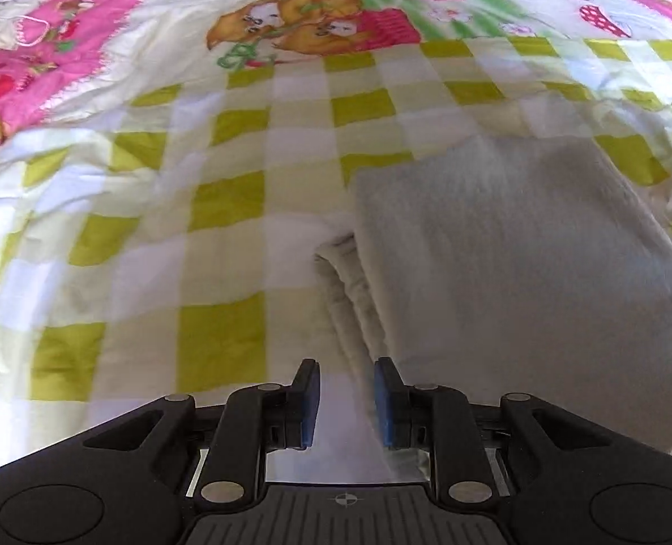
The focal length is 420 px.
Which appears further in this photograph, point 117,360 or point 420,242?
point 117,360

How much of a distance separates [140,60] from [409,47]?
0.435 m

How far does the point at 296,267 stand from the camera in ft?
0.833

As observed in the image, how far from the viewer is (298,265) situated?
10.03 inches

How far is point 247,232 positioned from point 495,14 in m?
0.498

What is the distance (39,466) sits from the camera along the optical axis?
0.057 m

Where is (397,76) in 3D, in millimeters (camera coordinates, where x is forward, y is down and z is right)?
(398, -201, 62)

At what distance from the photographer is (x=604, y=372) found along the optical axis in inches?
5.92

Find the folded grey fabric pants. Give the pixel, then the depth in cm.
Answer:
(533, 272), 18.1 cm

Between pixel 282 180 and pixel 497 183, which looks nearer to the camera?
pixel 497 183

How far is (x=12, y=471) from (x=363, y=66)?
0.463 meters

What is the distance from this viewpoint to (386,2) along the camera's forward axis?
22.01 inches

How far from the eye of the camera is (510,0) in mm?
540

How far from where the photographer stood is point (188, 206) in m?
0.301

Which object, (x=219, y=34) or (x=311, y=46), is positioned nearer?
(x=311, y=46)

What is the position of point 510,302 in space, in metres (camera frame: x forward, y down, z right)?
(0.175, 0.013, 0.076)

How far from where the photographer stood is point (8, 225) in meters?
0.318

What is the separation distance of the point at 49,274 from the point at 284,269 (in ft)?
0.632
